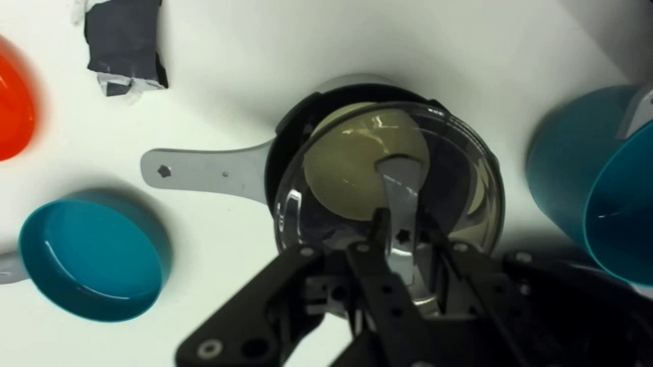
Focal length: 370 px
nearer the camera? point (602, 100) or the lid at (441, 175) The lid at (441, 175).
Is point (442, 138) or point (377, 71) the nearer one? Point (442, 138).
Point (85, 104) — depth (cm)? Roughly 27.5cm.
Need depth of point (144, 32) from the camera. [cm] Roughly 25.0cm.
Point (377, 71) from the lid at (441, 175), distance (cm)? Roughly 10.8cm.
